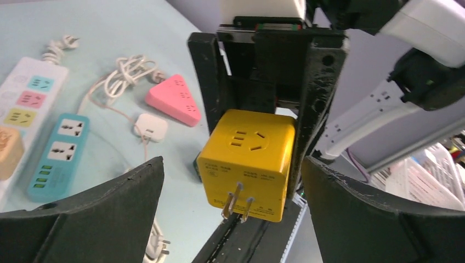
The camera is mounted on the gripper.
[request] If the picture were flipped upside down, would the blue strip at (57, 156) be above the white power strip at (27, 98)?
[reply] Yes.
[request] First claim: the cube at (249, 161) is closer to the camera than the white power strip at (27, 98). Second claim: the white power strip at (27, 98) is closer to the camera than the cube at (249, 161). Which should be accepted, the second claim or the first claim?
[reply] The first claim.
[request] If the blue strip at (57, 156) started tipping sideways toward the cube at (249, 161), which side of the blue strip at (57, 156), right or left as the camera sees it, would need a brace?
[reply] Right.
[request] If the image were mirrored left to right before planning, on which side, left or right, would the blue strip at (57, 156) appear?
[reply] Right.
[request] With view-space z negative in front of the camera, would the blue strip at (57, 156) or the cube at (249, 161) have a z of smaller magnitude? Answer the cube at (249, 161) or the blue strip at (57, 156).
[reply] The cube.
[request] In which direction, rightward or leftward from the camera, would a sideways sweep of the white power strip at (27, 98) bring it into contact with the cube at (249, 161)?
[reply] Rightward.
